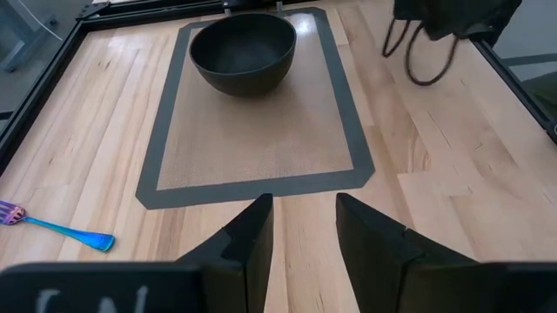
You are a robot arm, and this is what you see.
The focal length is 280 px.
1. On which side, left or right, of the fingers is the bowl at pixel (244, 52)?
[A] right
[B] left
[B]
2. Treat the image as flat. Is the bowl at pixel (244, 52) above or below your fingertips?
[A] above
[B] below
[A]
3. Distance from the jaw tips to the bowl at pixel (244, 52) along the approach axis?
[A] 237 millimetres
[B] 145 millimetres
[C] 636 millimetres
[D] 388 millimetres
[D]
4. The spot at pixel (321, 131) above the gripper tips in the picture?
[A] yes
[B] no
[A]
